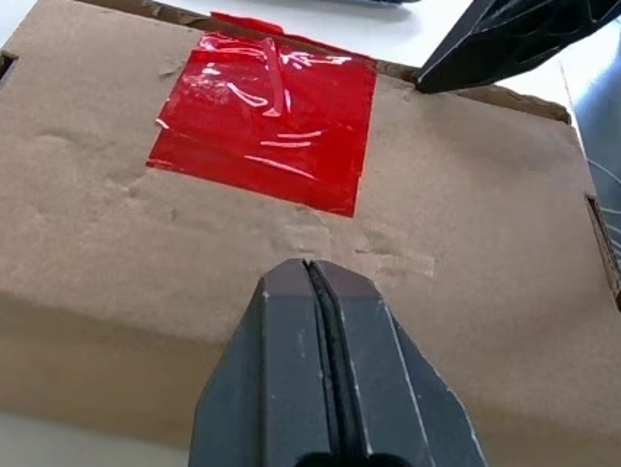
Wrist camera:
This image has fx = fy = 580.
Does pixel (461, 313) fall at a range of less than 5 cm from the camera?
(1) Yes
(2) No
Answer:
2
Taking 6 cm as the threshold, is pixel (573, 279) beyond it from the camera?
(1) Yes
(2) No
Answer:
1
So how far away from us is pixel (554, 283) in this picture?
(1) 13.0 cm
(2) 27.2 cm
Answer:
1
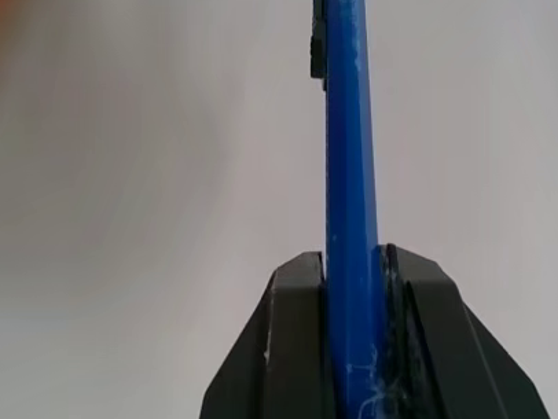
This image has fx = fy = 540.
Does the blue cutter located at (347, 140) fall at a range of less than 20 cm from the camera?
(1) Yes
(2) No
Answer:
1
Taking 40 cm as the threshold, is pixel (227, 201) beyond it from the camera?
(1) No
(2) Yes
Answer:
1
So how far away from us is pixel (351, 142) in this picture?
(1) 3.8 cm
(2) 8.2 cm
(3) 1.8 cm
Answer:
2
